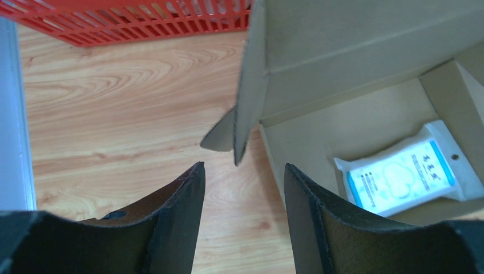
Is the white packet near (420,171) sitting left or right of the fingertips?
right
In this image, how far are the gripper's fingertips from the box near (365,99)? (in inches) Round it. Leave out the unit.
11
From the tips of the fingers, how far forward along the approach axis is the white packet near (420,171)? (in inches) Round it. Leave out the unit.
3
